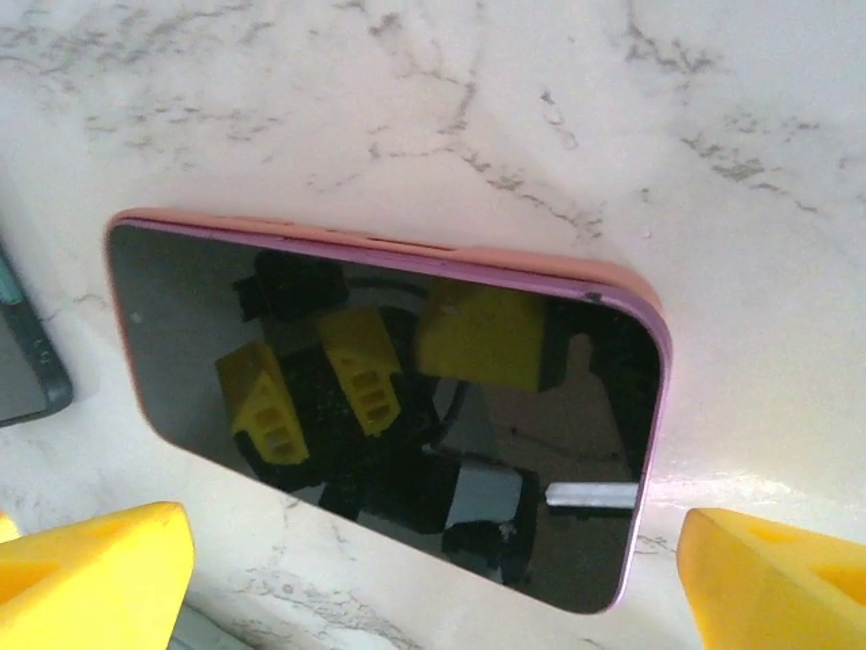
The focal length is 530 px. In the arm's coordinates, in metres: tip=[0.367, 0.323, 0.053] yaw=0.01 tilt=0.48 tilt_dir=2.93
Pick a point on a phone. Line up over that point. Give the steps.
Phone: pixel (410, 386)
Going straight down, the gripper lands at: (491, 462)
Gap right in the picture ≈ -0.019 m
Gap up in the picture ≈ 0.014 m
Picture right, in the arm's axes = (cos(yaw), sin(yaw)) = (cos(0.01), sin(0.01)) = (1.000, 0.010)
Picture up, in the arm's axes = (-sin(yaw), cos(yaw)) = (-0.010, 1.000)
Move = gap right * picture right + gap up * picture up = -0.019 * (1.000, 0.010) + 0.014 * (-0.010, 1.000) = (-0.019, 0.014) m
Target = tip + move = (0.367, 0.323) + (-0.019, 0.014) = (0.348, 0.337) m
Distance to move = sqrt((-0.019)^2 + 0.014^2) = 0.024 m
Already lined up (within 0.02 m)? 0.024 >= 0.02, so no
